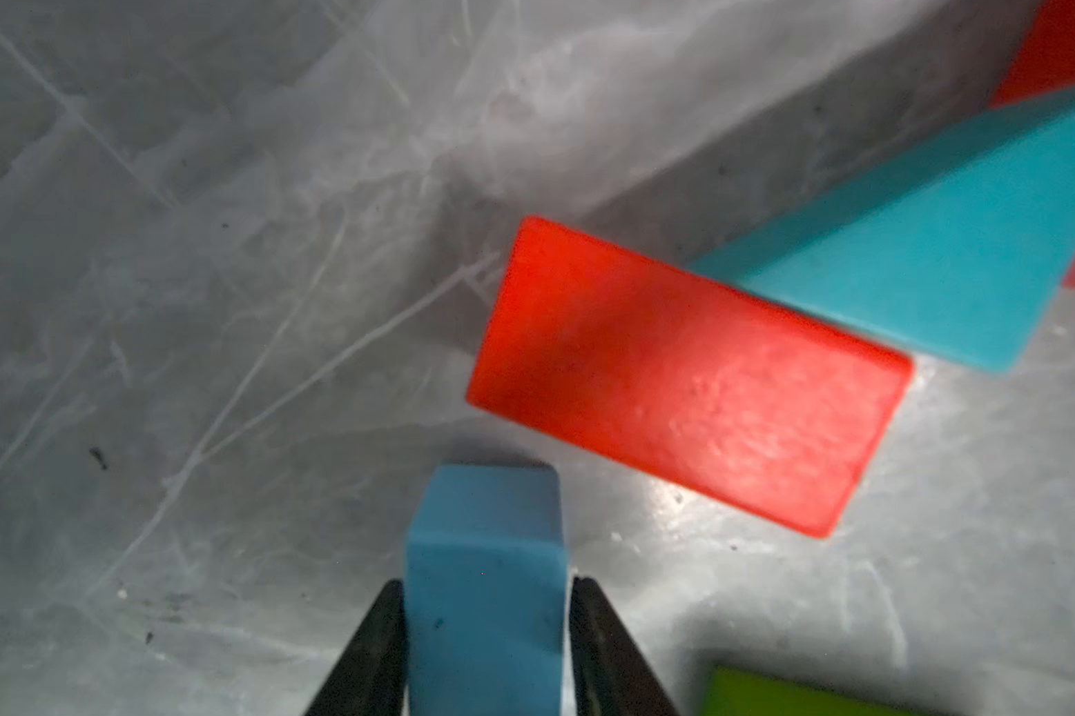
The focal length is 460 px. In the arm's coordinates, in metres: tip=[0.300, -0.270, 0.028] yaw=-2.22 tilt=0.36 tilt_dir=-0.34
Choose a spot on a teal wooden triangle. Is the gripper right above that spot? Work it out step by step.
Teal wooden triangle: pixel (918, 241)
Going straight down, the gripper lands at: (506, 601)
Error right in the image ~ 0.059 m
Error up in the image ~ 0.066 m
Image right, in the arm's axes = (cos(yaw), sin(yaw)) = (cos(-2.22), sin(-2.22)) = (-0.605, -0.797)
Image up, in the arm's axes = (-sin(yaw), cos(yaw)) = (0.797, -0.605)
Move = error right * image right + error up * image up = 0.059 * (-0.605, -0.797) + 0.066 * (0.797, -0.605) = (0.017, -0.087) m
New position = tip + move = (0.300, -0.270) + (0.017, -0.087) = (0.317, -0.357) m
Length of the move = sqrt(0.017**2 + (-0.087)**2) = 0.089 m
Lined up (within 0.02 m)? 0.089 >= 0.02, so no
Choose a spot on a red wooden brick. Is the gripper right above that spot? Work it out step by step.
Red wooden brick: pixel (688, 376)
Going straight down, the gripper lands at: (506, 601)
Error right in the image ~ 0.030 m
Error up in the image ~ 0.049 m
Image right, in the arm's axes = (cos(yaw), sin(yaw)) = (cos(-2.22), sin(-2.22)) = (-0.605, -0.797)
Image up, in the arm's axes = (-sin(yaw), cos(yaw)) = (0.797, -0.605)
Move = error right * image right + error up * image up = 0.030 * (-0.605, -0.797) + 0.049 * (0.797, -0.605) = (0.021, -0.054) m
New position = tip + move = (0.300, -0.270) + (0.021, -0.054) = (0.321, -0.324) m
Length of the move = sqrt(0.021**2 + (-0.054)**2) = 0.058 m
Lined up (within 0.02 m)? 0.058 >= 0.02, so no
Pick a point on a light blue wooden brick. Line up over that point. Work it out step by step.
Light blue wooden brick: pixel (483, 541)
Going straight down, the gripper lands at: (506, 601)
Error right in the image ~ -0.002 m
Error up in the image ~ 0.021 m
Image right, in the arm's axes = (cos(yaw), sin(yaw)) = (cos(-2.22), sin(-2.22)) = (-0.605, -0.797)
Image up, in the arm's axes = (-sin(yaw), cos(yaw)) = (0.797, -0.605)
Move = error right * image right + error up * image up = -0.002 * (-0.605, -0.797) + 0.021 * (0.797, -0.605) = (0.018, -0.011) m
New position = tip + move = (0.300, -0.270) + (0.018, -0.011) = (0.318, -0.281) m
Length of the move = sqrt(0.018**2 + (-0.011)**2) = 0.021 m
Lined up to begin with (within 0.02 m)? 0.021 >= 0.02, so no
